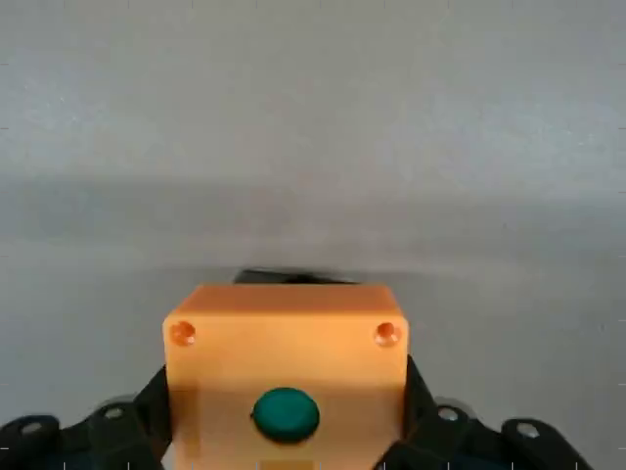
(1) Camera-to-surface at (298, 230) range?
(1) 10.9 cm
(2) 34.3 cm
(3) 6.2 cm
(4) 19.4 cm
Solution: 4
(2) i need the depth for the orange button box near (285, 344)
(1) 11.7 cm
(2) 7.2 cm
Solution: 1
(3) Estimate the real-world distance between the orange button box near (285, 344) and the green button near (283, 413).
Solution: 2.4 cm
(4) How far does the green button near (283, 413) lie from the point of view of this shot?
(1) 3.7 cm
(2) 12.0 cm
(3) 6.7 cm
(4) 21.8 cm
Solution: 2
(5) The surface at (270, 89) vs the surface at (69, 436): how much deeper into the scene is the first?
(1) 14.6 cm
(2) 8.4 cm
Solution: 2
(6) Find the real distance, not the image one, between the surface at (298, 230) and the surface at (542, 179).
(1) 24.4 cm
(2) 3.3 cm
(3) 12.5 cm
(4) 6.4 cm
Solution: 3
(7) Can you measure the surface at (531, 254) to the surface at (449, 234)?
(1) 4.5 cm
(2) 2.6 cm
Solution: 1
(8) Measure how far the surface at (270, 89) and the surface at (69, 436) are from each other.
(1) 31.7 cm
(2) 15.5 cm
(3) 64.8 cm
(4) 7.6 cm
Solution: 2
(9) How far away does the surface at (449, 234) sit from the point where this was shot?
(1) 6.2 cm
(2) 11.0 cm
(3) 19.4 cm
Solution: 3
